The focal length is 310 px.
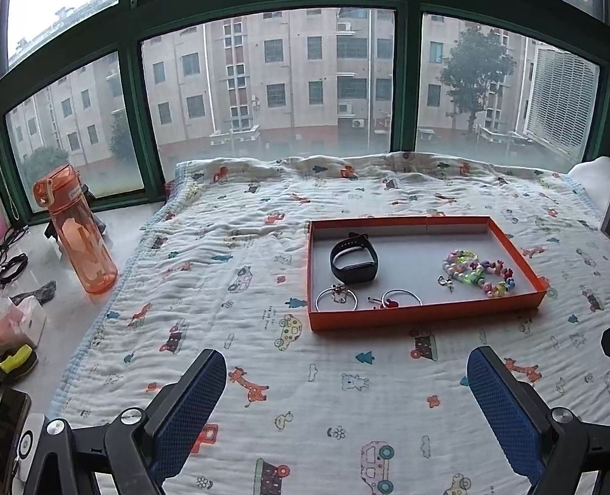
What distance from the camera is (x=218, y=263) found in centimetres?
46.0

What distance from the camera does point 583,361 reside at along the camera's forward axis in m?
0.235

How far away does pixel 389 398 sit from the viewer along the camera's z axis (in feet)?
0.849

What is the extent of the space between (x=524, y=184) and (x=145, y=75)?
93.3 cm

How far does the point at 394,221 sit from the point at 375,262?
107 mm

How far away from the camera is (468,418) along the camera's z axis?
0.225 meters

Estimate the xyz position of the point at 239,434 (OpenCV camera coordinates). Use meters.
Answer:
(-0.064, 0.167, 0.242)

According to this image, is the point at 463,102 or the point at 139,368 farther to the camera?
the point at 463,102

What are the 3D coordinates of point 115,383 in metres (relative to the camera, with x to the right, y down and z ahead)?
(-0.230, 0.153, 0.292)

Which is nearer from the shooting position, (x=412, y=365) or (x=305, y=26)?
(x=412, y=365)

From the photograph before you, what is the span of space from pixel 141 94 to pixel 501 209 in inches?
32.49

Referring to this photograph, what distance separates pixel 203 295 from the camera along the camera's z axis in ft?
1.319

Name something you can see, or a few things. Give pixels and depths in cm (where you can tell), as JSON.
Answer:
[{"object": "orange tray", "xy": [424, 312], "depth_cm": 31.8}, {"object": "orange water bottle", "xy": [76, 229]}, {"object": "colourful bead bracelet", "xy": [478, 272]}, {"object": "black wristband", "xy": [352, 258]}]

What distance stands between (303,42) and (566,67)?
682 mm

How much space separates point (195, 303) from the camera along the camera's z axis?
1.282 ft

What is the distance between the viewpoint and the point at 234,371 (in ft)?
0.987

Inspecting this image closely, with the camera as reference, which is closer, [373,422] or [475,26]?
[373,422]

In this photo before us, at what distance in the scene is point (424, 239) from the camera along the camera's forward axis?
0.460m
